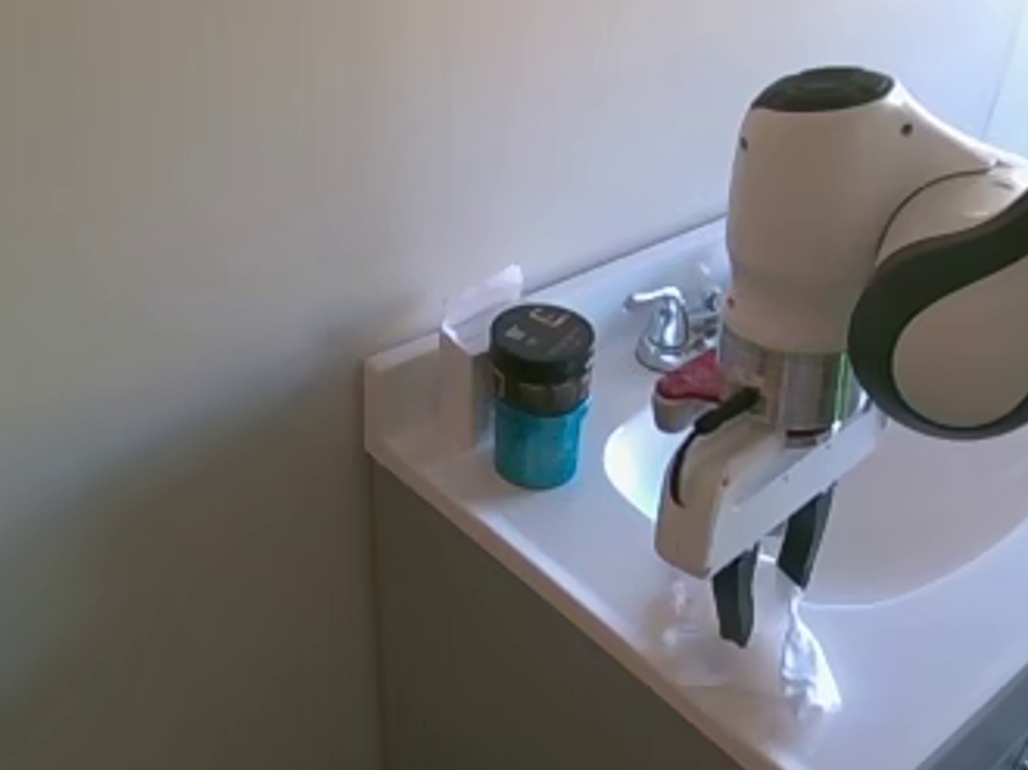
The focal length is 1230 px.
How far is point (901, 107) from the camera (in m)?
0.594
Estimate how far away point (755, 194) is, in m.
0.613
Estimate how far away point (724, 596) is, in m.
0.767
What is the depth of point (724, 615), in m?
0.781
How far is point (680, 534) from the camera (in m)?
0.679
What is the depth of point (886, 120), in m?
0.589
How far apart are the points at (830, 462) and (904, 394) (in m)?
0.201
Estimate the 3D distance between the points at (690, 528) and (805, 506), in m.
0.142
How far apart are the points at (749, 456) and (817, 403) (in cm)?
4.7
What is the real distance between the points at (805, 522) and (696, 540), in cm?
14.5
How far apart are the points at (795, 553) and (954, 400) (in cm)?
28.3
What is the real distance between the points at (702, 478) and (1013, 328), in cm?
19.4
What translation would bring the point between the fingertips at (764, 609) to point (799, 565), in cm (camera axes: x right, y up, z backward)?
2.3, 2.9, -0.4
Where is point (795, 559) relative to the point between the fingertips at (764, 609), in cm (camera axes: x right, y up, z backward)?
2.1, 3.3, -0.3
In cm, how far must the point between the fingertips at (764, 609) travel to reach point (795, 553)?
4.2
